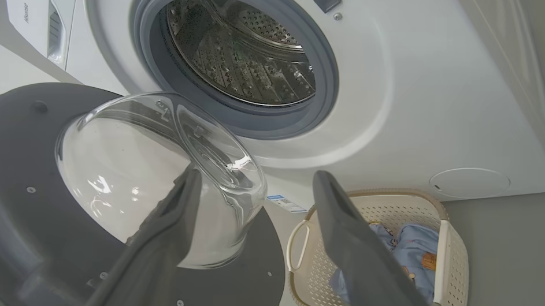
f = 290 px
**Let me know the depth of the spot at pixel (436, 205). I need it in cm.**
44.3 cm from the camera.

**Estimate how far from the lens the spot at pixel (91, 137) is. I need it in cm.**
The spot at pixel (91, 137) sits about 27.6 cm away.

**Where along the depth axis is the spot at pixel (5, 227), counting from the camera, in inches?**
I'd say 8.3 in.

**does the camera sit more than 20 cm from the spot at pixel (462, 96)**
Yep.

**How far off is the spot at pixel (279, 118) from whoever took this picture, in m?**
About 0.565 m.

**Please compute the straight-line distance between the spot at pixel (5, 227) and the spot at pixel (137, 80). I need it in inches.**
Close to 15.1 in.

